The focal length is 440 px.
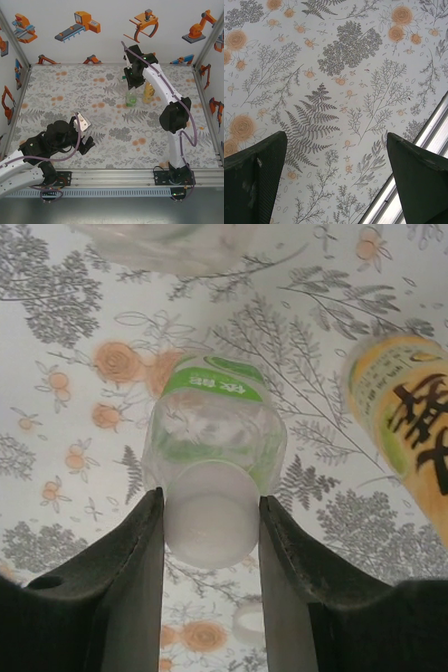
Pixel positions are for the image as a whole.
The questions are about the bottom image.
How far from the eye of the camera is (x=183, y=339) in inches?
10.99

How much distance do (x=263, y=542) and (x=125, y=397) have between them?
0.618 ft

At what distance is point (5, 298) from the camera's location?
269 millimetres

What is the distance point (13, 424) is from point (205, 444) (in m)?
0.202

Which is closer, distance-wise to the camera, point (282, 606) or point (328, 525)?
point (282, 606)

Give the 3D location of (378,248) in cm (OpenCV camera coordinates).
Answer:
(9.0, -11.7, 25.5)

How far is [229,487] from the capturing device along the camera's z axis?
5.68 inches

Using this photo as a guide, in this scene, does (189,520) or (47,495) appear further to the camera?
(47,495)

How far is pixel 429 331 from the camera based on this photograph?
27.5 centimetres

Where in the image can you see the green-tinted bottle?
(212, 435)

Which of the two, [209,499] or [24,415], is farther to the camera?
[24,415]

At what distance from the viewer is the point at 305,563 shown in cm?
8.7

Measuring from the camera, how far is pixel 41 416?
303 mm

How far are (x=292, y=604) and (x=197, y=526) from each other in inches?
2.38

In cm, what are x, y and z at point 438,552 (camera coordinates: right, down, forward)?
(17.1, 8.3, 35.0)

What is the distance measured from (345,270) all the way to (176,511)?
19.3 centimetres

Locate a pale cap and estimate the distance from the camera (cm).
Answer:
(212,530), 14.2 cm

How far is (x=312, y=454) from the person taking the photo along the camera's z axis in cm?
31.3

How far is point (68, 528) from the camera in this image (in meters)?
0.344
